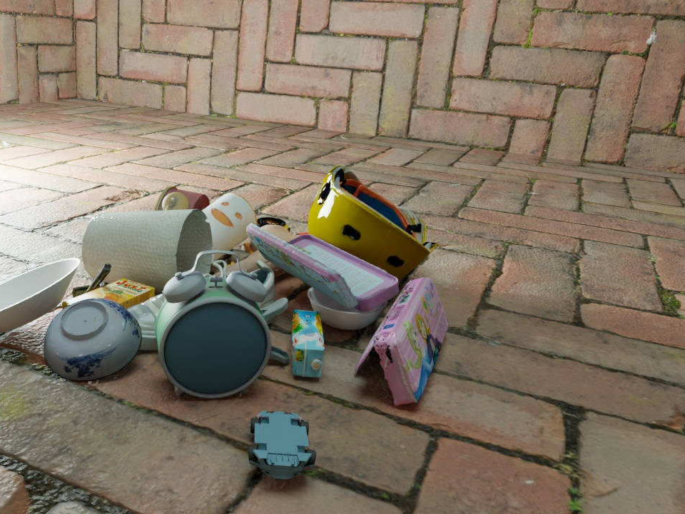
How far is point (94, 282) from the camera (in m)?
0.893
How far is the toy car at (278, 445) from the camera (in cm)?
61.4
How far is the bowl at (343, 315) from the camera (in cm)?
91.5
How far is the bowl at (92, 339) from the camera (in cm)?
75.3
